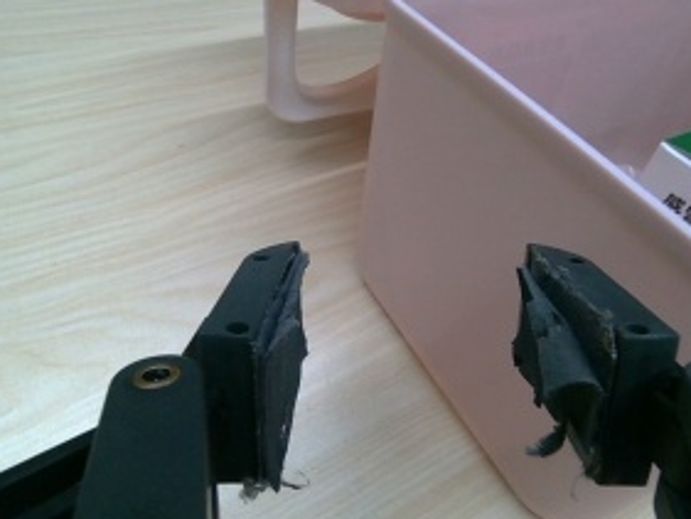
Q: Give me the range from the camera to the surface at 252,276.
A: 0.092 meters
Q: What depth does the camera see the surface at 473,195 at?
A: 0.152 meters
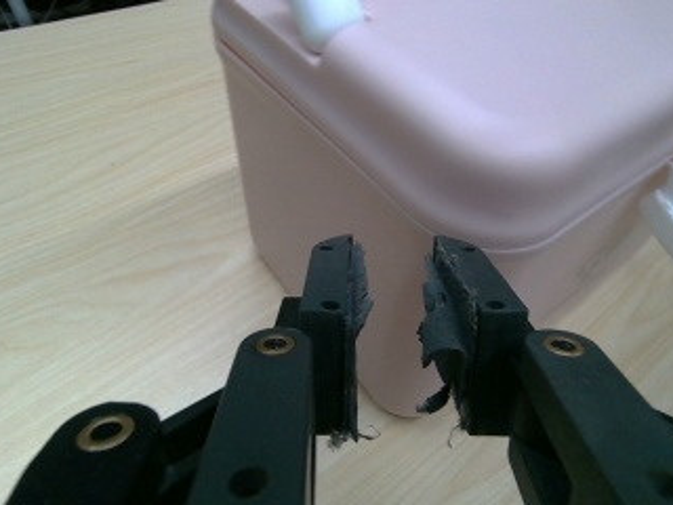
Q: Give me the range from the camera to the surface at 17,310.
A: 0.241 meters
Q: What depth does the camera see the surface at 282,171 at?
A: 0.185 meters
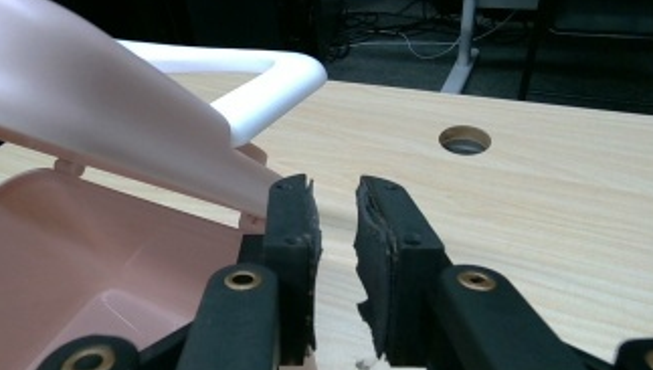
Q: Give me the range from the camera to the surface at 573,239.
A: 0.347 meters
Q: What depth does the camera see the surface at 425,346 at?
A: 0.069 meters
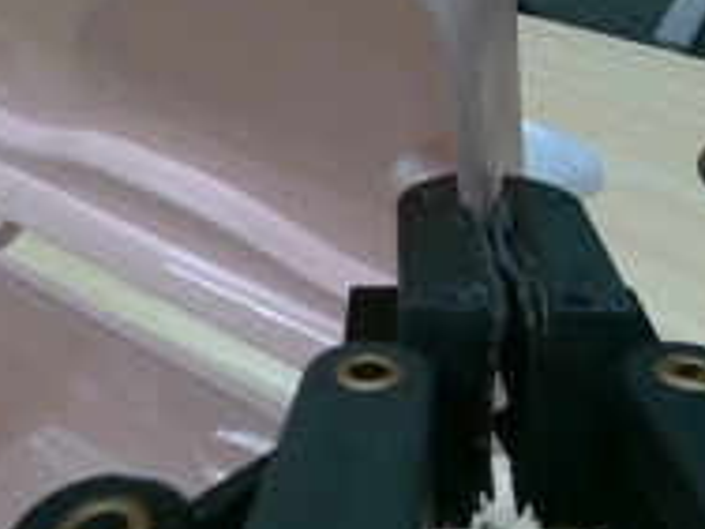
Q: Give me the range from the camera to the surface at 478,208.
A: 0.103 meters
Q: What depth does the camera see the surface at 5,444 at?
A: 0.350 meters
